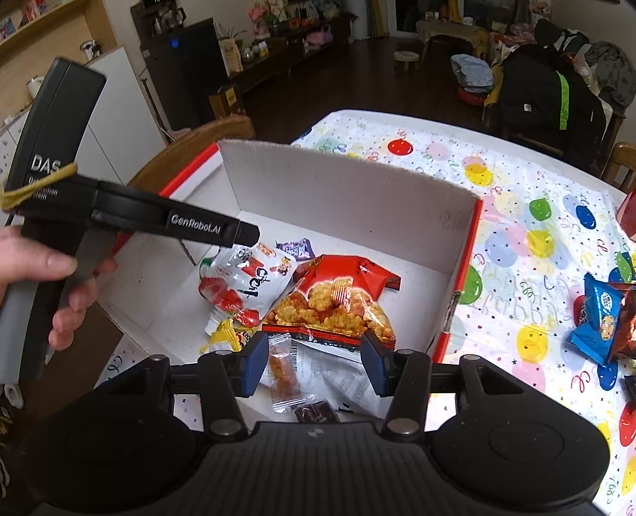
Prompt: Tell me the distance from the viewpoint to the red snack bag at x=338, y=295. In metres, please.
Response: I'd say 0.222 m.

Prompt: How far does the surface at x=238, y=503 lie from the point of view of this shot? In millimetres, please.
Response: Around 34 mm.

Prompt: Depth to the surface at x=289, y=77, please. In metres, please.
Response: 2.653 m from the camera.

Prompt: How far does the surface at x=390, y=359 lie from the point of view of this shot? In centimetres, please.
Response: Estimated at 9.8 cm.

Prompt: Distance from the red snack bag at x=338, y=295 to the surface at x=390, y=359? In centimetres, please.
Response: It comes to 12.5 cm.

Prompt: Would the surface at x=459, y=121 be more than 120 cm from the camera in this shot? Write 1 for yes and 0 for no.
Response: 1

